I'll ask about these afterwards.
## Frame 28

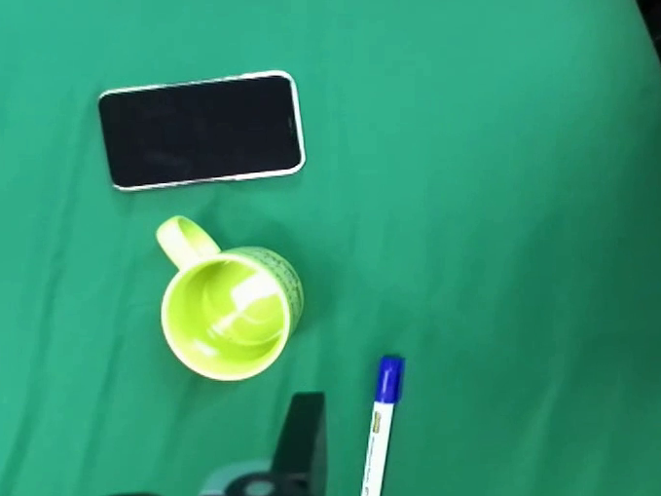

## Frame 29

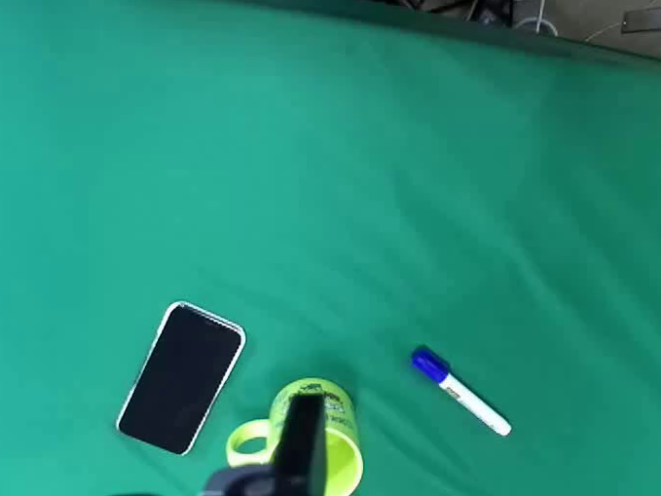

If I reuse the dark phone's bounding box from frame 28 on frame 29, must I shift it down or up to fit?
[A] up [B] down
B
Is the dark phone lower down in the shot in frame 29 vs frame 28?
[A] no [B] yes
B
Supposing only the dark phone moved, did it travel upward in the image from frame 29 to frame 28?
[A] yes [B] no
A
